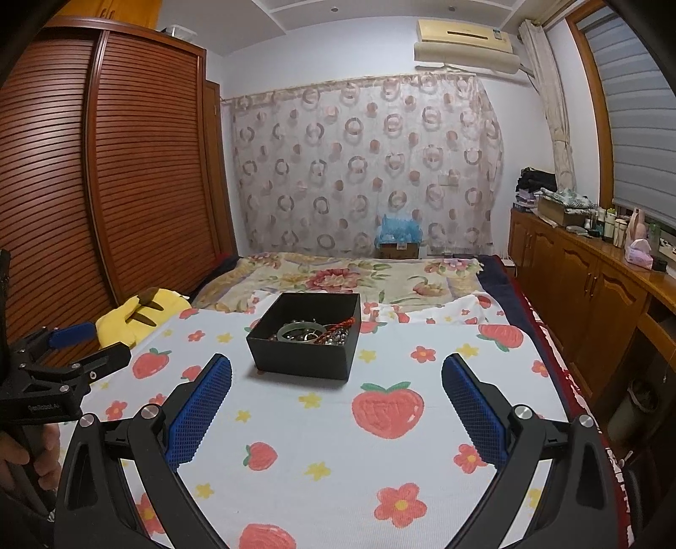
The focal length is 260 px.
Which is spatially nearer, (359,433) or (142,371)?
(359,433)

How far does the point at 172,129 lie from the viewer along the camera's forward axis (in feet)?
2.953

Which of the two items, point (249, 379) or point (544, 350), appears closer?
point (249, 379)

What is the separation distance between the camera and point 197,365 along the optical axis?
347mm

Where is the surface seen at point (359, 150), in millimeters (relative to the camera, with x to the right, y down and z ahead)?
(183, -1078, 1896)

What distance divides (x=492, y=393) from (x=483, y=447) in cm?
2.0

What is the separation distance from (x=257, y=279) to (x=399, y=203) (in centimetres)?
134.4

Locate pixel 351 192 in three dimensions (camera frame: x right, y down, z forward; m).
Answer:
(0.122, -0.760, 2.053)

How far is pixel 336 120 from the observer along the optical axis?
1.815m

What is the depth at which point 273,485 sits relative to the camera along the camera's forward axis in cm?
18.3

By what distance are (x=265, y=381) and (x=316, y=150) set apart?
2051 mm

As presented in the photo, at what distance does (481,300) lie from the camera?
2.921ft

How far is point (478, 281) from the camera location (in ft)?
3.715

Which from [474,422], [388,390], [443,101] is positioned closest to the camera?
[474,422]

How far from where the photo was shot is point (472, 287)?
1.088 m

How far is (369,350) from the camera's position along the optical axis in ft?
1.173

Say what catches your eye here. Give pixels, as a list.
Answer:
- red cord (337, 326)
- slatted wooden wardrobe (106, 169)
- bangle (302, 330)
- wooden cabinet (583, 286)
- air conditioner (465, 42)

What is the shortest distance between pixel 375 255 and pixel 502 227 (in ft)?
3.825
